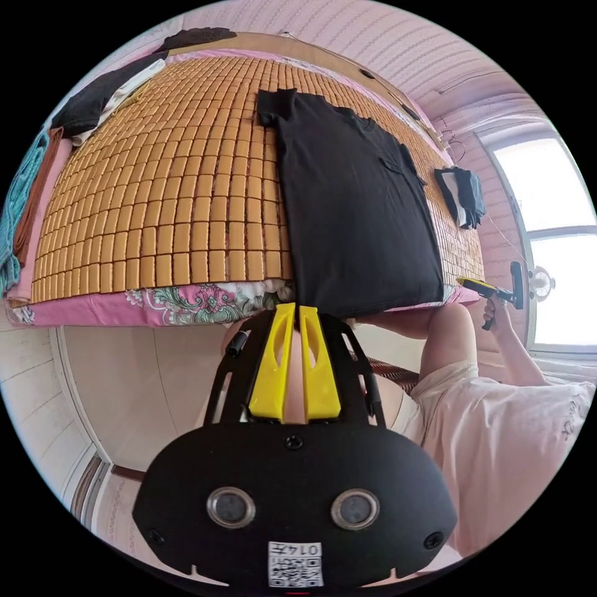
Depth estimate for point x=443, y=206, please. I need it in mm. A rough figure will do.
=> 514
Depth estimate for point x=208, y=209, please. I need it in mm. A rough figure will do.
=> 201
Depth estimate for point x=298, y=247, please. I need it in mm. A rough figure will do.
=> 249
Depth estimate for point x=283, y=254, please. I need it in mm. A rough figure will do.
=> 246
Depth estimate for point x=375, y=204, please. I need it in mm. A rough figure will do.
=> 320
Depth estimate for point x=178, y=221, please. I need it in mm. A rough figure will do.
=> 185
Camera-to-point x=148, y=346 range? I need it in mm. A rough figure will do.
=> 551
